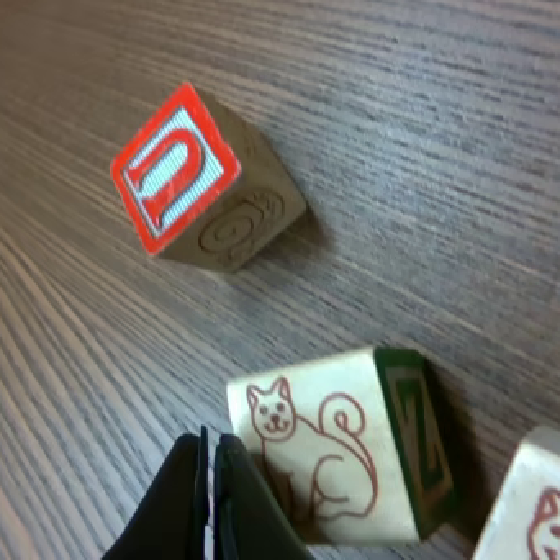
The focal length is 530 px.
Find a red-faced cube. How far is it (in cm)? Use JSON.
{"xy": [212, 198], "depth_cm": 11.1}
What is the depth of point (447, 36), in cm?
11.7
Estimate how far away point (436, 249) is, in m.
0.111
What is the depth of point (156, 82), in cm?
17.1
